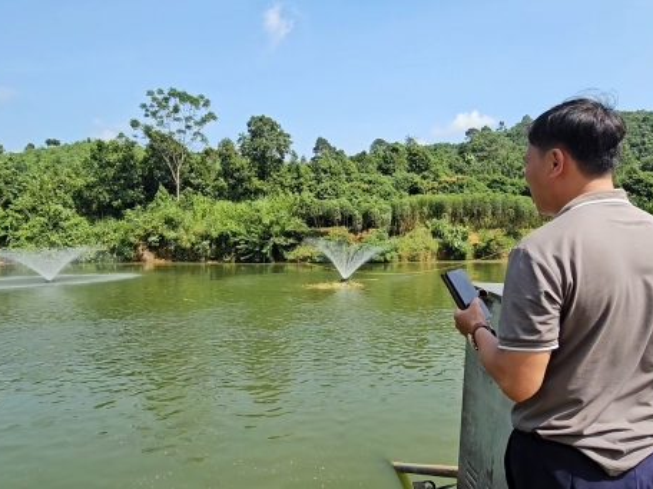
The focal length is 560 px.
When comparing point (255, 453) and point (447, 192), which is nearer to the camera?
point (255, 453)

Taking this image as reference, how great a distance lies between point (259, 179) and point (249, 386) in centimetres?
3946

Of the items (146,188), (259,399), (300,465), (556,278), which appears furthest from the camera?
(146,188)

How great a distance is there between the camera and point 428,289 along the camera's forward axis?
57.7 ft

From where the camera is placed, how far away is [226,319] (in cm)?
1250

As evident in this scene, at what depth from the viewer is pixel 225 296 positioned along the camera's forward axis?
16724mm

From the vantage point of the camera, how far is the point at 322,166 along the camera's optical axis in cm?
4464

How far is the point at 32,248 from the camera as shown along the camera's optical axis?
37633 millimetres

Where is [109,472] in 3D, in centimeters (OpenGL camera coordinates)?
(-189, -199, -493)

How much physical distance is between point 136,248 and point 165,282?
1682cm

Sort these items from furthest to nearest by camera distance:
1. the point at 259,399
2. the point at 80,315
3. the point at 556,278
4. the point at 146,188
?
the point at 146,188, the point at 80,315, the point at 259,399, the point at 556,278

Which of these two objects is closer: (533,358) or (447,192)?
(533,358)

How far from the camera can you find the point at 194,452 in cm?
529

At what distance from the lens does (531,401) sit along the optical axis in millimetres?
1373

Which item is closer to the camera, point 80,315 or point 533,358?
point 533,358

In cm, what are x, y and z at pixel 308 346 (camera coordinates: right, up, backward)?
(-30, -177, -961)

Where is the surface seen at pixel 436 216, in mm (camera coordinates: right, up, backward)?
(7401, 1883, -37239)

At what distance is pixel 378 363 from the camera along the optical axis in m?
8.32

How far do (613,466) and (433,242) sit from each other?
32753 mm

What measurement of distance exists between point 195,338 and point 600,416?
978 cm

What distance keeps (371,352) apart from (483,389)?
20.7 ft

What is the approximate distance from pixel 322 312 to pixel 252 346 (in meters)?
3.68

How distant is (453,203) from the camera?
37008mm
